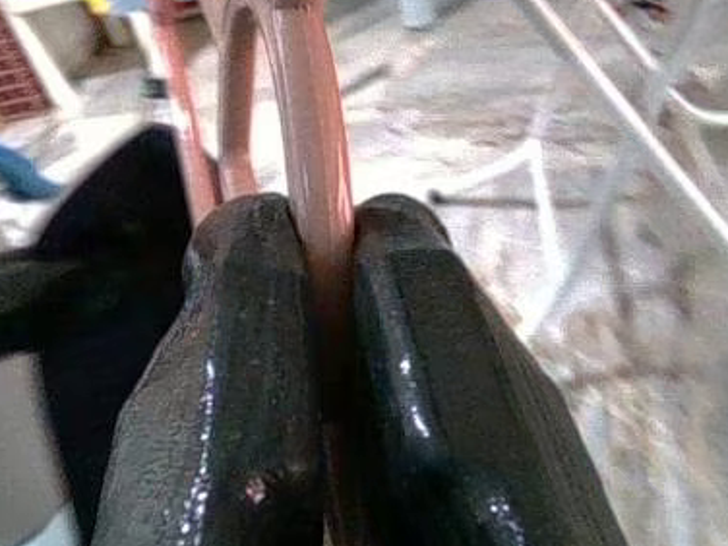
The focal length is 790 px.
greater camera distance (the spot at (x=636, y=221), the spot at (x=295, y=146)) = spot at (x=636, y=221)
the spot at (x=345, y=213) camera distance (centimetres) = 8.4
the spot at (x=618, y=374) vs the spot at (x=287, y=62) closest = spot at (x=287, y=62)
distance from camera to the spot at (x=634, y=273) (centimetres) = 119.4
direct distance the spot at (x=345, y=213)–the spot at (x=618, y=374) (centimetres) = 105.3
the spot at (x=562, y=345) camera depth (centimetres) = 113.6
